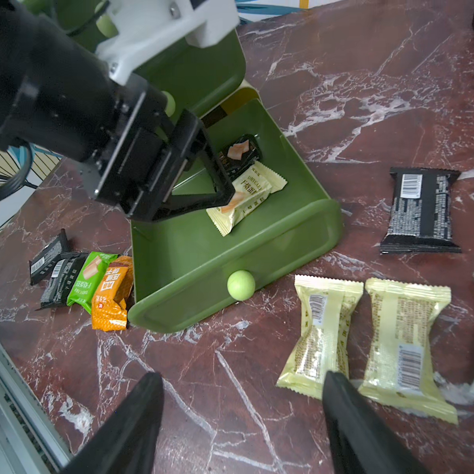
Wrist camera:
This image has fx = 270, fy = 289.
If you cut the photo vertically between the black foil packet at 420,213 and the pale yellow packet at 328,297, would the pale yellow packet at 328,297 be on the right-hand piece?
No
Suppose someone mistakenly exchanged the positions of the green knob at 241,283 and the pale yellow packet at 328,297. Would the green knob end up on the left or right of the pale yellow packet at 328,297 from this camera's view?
Right
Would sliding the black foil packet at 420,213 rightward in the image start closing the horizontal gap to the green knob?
No
